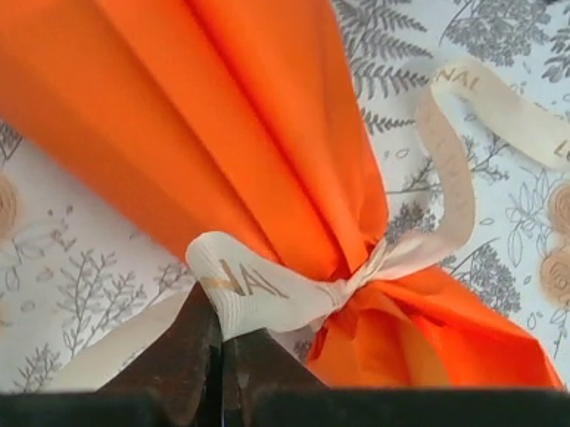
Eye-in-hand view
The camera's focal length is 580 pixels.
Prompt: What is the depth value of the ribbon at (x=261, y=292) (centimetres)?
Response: About 12.3 centimetres from the camera.

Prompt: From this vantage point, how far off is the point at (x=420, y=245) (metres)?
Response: Estimated at 0.258 metres.

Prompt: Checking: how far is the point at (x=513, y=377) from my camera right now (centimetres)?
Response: The point at (x=513, y=377) sits about 24.1 centimetres away.

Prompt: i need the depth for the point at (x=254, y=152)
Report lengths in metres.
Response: Estimated at 0.224 metres.

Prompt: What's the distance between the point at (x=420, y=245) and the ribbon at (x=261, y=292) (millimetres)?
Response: roughly 149 millimetres

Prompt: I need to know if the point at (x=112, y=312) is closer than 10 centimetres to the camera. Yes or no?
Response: No

